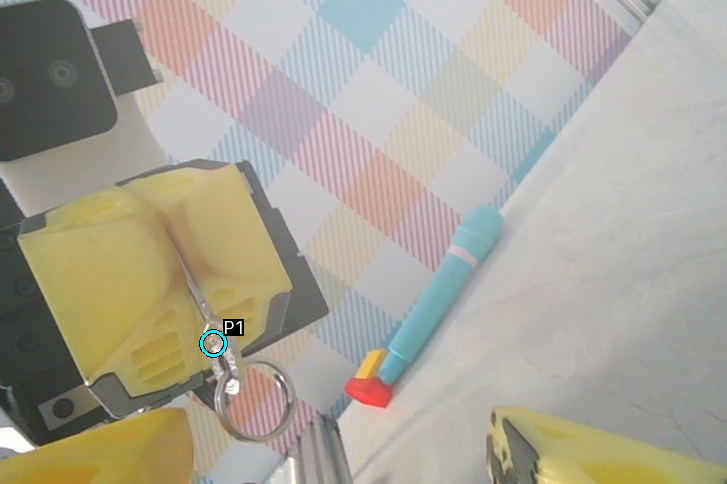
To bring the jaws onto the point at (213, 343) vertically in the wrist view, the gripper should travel 1 centimetre up.
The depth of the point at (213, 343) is 10 centimetres.
